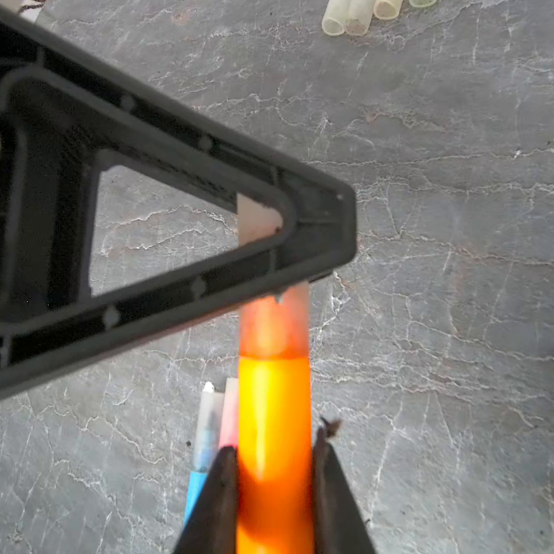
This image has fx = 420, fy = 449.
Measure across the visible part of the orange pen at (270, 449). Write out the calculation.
Physical size ≈ 1.5 cm
Edge pixels: (238, 449), (311, 449)
Size in pixels = 311 - 238 = 73 px
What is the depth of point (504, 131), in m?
0.197
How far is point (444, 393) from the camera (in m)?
0.177
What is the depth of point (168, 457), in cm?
23.5
